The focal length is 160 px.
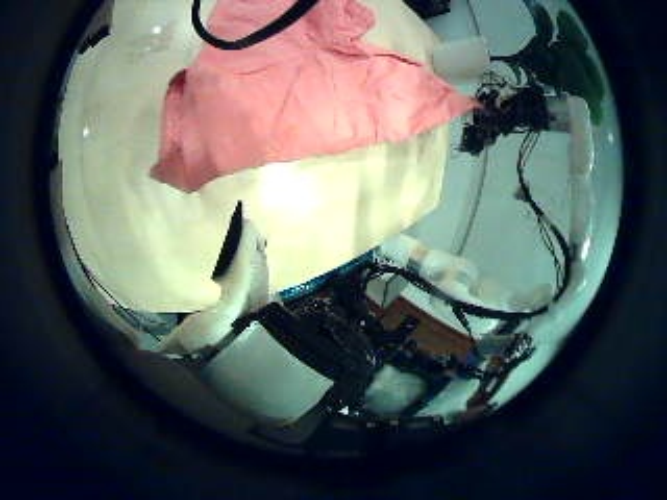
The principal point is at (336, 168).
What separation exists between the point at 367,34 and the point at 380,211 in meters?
0.42

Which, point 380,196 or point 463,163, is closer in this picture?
point 380,196

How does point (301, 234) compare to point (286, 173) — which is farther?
point (301, 234)

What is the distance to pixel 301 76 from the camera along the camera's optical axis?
181 millimetres

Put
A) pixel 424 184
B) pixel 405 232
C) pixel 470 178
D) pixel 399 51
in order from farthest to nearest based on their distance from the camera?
1. pixel 405 232
2. pixel 470 178
3. pixel 424 184
4. pixel 399 51

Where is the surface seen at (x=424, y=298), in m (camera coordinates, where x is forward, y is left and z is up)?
(1.115, -0.862, -1.275)

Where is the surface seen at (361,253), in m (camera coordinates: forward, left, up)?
(0.379, -0.067, -0.221)

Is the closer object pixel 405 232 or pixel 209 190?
pixel 209 190

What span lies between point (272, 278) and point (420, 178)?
1.641 ft

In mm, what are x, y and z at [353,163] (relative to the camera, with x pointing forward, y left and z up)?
(304, -34, 10)

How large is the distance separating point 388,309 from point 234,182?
1.81 metres

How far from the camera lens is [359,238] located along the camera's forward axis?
14.25 inches

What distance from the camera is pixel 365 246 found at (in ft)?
1.26

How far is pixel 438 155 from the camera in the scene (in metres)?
0.57

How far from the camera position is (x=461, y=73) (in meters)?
0.40

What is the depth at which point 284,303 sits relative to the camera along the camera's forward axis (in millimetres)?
318

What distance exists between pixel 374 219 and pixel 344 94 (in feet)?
0.98

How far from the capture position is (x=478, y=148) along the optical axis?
0.983 feet

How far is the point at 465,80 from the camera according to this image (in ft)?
1.33

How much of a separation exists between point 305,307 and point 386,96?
0.59 meters

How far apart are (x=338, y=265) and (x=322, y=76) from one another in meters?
0.39

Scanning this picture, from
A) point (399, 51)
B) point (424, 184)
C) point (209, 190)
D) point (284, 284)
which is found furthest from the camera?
point (424, 184)

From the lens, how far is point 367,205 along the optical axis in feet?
1.16
